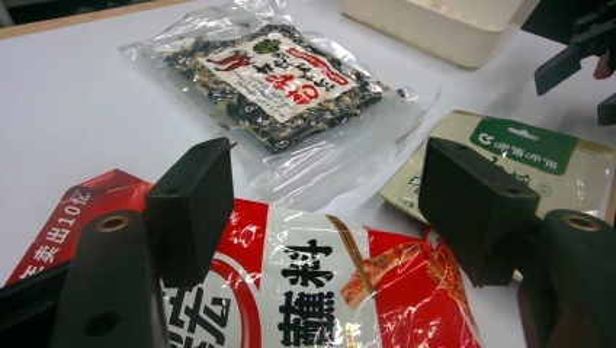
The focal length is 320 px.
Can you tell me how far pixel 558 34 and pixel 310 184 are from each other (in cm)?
60.2

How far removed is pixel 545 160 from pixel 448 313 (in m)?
0.184

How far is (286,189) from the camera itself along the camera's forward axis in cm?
21.1

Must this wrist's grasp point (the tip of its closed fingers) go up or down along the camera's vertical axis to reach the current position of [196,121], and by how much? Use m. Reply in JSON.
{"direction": "up", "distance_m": 0.038}

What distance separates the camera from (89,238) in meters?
0.068

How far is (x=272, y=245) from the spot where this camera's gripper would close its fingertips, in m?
0.082

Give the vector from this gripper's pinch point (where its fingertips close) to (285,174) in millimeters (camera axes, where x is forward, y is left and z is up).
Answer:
(110, 20, -5)

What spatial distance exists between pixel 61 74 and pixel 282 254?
0.265m

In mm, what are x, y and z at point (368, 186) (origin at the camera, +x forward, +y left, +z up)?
(228, -43, -9)

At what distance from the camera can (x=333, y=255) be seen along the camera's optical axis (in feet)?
0.564

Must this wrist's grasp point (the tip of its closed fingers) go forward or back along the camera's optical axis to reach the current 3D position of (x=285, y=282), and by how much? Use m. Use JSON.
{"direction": "forward", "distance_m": 0.053}

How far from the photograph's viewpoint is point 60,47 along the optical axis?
307mm

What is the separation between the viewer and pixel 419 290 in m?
0.157

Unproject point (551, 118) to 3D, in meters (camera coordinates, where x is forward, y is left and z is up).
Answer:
(0.327, -0.254, 0.059)

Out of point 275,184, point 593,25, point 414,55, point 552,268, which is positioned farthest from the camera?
point 414,55

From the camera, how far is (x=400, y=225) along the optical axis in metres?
0.207

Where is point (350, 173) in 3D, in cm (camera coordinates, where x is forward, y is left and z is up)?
(23.3, -3.1, 0.1)

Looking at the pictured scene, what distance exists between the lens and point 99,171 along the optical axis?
0.677 feet

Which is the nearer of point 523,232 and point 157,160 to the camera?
point 523,232

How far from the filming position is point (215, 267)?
0.158m

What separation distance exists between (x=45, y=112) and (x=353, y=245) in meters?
0.251

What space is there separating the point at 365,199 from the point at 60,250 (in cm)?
17.0

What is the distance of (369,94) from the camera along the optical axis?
0.956ft

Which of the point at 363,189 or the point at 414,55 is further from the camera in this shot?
the point at 414,55

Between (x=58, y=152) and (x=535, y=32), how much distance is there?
682mm

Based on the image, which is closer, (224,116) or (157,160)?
(157,160)

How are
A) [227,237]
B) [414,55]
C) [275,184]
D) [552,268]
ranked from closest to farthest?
[552,268]
[227,237]
[275,184]
[414,55]
